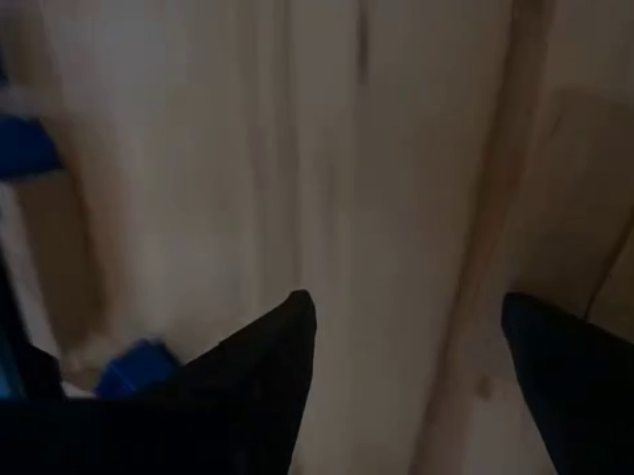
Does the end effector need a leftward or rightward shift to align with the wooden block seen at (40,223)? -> Left.
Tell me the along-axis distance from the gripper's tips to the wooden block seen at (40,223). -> I'd say 7.7 centimeters.
